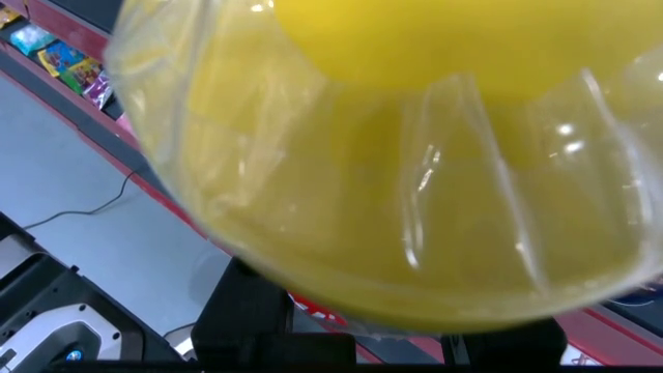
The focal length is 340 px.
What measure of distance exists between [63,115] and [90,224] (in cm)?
53.4

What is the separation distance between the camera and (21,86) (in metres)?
1.55

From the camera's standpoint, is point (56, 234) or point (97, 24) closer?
point (97, 24)

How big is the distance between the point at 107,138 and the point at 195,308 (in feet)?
2.63

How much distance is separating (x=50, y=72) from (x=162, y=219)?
582 mm

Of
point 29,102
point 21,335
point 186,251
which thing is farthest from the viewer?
point 29,102

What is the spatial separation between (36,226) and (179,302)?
2.272ft

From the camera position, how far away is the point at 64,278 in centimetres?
40.0

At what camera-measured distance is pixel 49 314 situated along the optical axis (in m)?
0.37

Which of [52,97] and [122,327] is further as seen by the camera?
[52,97]

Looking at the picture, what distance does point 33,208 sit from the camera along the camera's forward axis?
53.34 inches

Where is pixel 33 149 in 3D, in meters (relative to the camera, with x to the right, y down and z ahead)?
(-1.269, -0.155, 1.461)

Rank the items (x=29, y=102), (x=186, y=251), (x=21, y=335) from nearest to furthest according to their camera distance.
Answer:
(x=21, y=335) < (x=186, y=251) < (x=29, y=102)

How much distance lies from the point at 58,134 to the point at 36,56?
0.54 metres

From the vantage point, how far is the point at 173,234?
1.28 m

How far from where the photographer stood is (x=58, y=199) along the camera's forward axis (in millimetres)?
1368

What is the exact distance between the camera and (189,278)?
3.980ft

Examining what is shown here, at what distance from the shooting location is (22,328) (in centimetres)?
36.4

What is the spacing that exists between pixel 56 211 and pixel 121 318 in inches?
51.11

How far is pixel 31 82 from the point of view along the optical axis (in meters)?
1.54

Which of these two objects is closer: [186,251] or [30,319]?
[30,319]

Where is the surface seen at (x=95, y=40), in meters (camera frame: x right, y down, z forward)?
(-0.302, -0.187, 0.439)

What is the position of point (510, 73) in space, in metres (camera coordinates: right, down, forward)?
(0.079, -0.050, 0.150)
